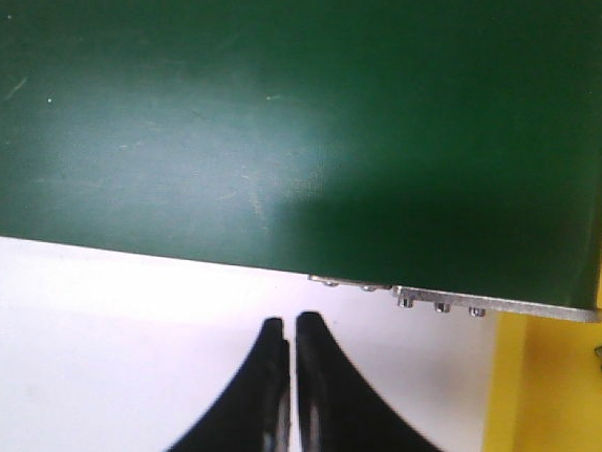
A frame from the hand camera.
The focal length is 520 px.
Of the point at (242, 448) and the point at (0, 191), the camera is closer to the point at (242, 448).
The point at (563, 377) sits 26.7 cm from the camera.
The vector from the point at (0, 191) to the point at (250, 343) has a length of 14.1 cm.
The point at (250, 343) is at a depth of 27.9 cm.
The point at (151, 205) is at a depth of 20.7 cm.
